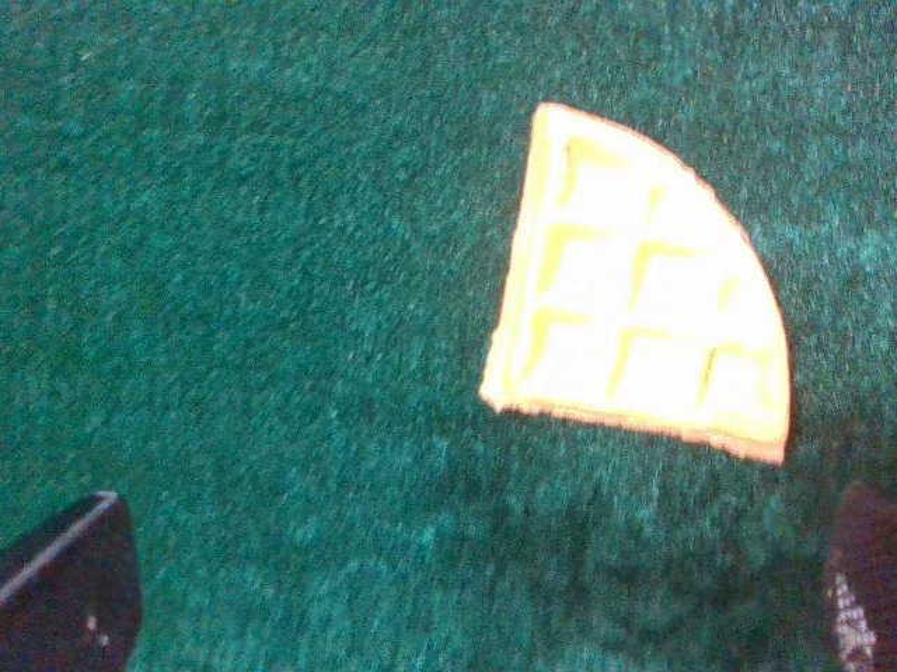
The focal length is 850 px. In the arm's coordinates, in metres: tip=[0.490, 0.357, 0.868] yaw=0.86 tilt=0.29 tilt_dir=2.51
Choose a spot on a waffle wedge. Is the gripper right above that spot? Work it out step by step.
Waffle wedge: pixel (638, 300)
Going straight down, the gripper lands at: (477, 384)
Error right in the picture ≈ 0.043 m
Error up in the picture ≈ 0.028 m
Picture right, in the arm's axes = (cos(yaw), sin(yaw)) = (cos(0.86), sin(0.86)) = (0.652, 0.758)
Picture up, in the arm's axes = (-sin(yaw), cos(yaw)) = (-0.758, 0.652)
Move = error right * picture right + error up * picture up = 0.043 * (0.652, 0.758) + 0.028 * (-0.758, 0.652) = (0.007, 0.051) m
New position = tip + move = (0.490, 0.357) + (0.007, 0.051) = (0.497, 0.408) m
Length of the move = sqrt(0.007^2 + 0.051^2) = 0.051 m
Lined up (within 0.02 m)? 0.051 >= 0.02, so no
